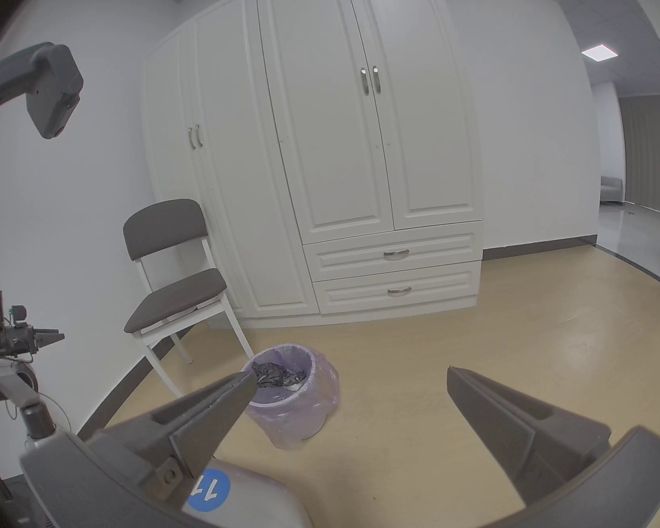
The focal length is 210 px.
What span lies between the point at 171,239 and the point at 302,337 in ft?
2.563

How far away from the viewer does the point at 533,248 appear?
1198 mm

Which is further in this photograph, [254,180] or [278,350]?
[254,180]

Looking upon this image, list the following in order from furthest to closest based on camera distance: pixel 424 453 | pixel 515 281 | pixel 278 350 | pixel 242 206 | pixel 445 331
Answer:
1. pixel 515 281
2. pixel 242 206
3. pixel 445 331
4. pixel 278 350
5. pixel 424 453

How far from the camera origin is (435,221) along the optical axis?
2.555ft

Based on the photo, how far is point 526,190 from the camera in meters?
1.051

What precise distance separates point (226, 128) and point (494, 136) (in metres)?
1.548

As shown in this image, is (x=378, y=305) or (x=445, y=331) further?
(x=378, y=305)

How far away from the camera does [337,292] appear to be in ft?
3.204

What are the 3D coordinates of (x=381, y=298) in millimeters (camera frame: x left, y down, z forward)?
(-243, 162, 949)

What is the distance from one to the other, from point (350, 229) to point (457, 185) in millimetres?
478

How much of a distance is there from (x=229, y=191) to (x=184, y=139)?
37.9cm

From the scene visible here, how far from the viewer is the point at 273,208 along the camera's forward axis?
87.3 centimetres

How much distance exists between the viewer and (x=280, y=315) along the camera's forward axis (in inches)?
42.89

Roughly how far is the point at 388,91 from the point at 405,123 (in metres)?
0.141

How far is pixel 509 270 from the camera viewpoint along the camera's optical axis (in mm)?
1102

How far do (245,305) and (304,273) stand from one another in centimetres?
42.3

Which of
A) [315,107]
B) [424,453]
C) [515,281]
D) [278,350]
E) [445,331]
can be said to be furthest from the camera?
[515,281]

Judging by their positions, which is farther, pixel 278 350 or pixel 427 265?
pixel 427 265

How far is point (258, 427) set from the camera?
57.6 cm

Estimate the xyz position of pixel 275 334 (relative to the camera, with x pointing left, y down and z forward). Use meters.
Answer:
(0.301, 0.382, 1.081)

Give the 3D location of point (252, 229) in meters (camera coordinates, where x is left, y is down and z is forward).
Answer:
(0.358, -0.158, 0.926)

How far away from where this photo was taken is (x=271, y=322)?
3.702ft
